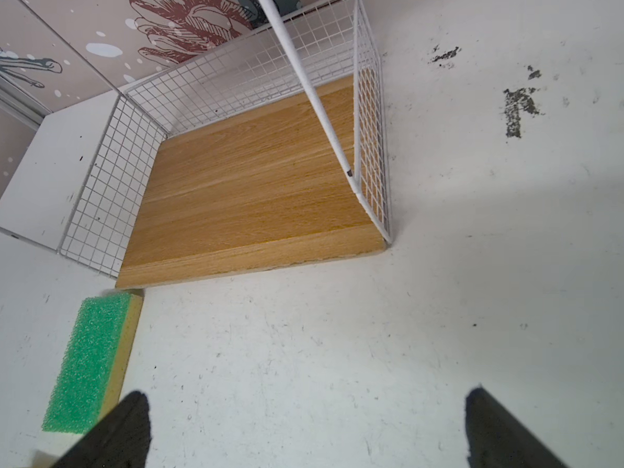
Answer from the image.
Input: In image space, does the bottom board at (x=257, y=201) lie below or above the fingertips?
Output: Above
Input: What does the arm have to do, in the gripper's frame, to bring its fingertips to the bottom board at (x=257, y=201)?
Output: 0.044 m to the left, 0.063 m down and 0.246 m forward
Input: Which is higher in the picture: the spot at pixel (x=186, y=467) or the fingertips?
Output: The fingertips
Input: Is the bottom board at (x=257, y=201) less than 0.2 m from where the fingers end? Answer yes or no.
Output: No
